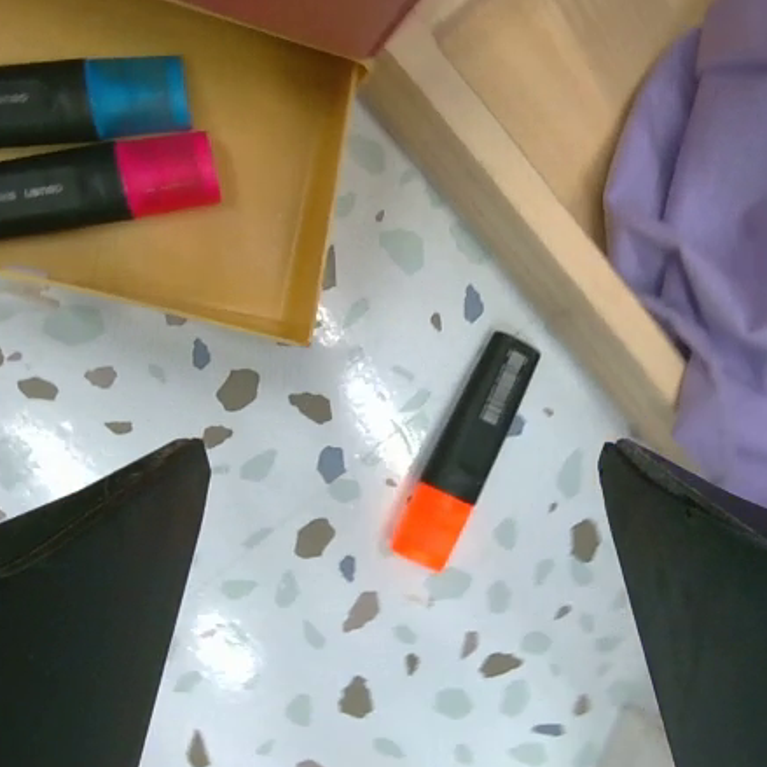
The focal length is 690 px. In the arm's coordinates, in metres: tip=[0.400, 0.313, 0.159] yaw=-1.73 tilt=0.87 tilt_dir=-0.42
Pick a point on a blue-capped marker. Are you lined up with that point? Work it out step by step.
Blue-capped marker: pixel (56, 102)
Spot straight below the gripper: (303, 403)
Offset right in the picture ≈ -0.087 m
Offset up in the picture ≈ 0.106 m
Picture right, in the arm's axes = (cos(yaw), sin(yaw)) = (cos(-1.73), sin(-1.73)) = (-0.159, -0.987)
Picture up, in the arm's axes = (-sin(yaw), cos(yaw)) = (0.987, -0.159)
Move = offset right × picture right + offset up × picture up = -0.087 × (-0.159, -0.987) + 0.106 × (0.987, -0.159) = (0.118, 0.069) m
Goal = tip + move = (0.400, 0.313) + (0.118, 0.069) = (0.518, 0.382) m
Length of the move = √(0.118² + 0.069²) = 0.137 m
Lined up (within 0.02 m)? 0.137 ≥ 0.02, so no
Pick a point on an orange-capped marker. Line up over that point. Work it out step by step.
Orange-capped marker: pixel (453, 477)
Spot straight below the gripper: (303, 403)
Offset right in the picture ≈ 0.060 m
Offset up in the picture ≈ -0.032 m
Picture right, in the arm's axes = (cos(yaw), sin(yaw)) = (cos(-1.73), sin(-1.73)) = (-0.159, -0.987)
Picture up, in the arm's axes = (-sin(yaw), cos(yaw)) = (0.987, -0.159)
Move = offset right × picture right + offset up × picture up = 0.060 × (-0.159, -0.987) + (-0.032) × (0.987, -0.159) = (-0.041, -0.054) m
Goal = tip + move = (0.400, 0.313) + (-0.041, -0.054) = (0.359, 0.259) m
Length of the move = √((-0.041)² + (-0.054)²) = 0.068 m
Already lined up (within 0.02 m)? 0.068 ≥ 0.02, so no
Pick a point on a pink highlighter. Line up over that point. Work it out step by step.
Pink highlighter: pixel (154, 175)
Spot straight below the gripper: (303, 403)
Offset right in the picture ≈ -0.056 m
Offset up in the picture ≈ 0.083 m
Picture right, in the arm's axes = (cos(yaw), sin(yaw)) = (cos(-1.73), sin(-1.73)) = (-0.159, -0.987)
Picture up, in the arm's axes = (-sin(yaw), cos(yaw)) = (0.987, -0.159)
Move = offset right × picture right + offset up × picture up = -0.056 × (-0.159, -0.987) + 0.083 × (0.987, -0.159) = (0.091, 0.042) m
Goal = tip + move = (0.400, 0.313) + (0.091, 0.042) = (0.491, 0.355) m
Length of the move = √(0.091² + 0.042²) = 0.100 m
Already lined up (within 0.02 m)? 0.100 ≥ 0.02, so no
